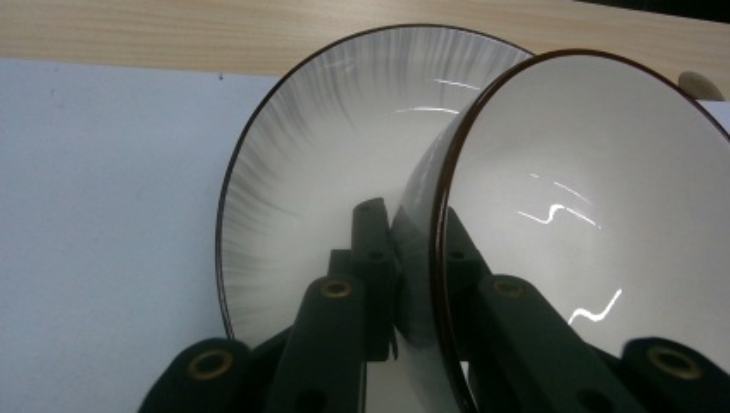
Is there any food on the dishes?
No, there is no food on them.
Let me know the depth of the point at (457,310). Round it. Tell me briefly.
7 centimetres.
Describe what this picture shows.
A dark robot gripper holds the rim of a white bowl with a brown edge, above a white dish with a dark rim and grey streaks, on a pale surface.
How far does the camera sit from the point at (417,315)? Round it. Tell me briefly.
7 centimetres.
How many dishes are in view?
Two dishes.
Identify whichever of the point at (54,38) and the bowl at pixel (594,214) lies farther from the camera. Tell me briefly.
The point at (54,38) lies farther out.
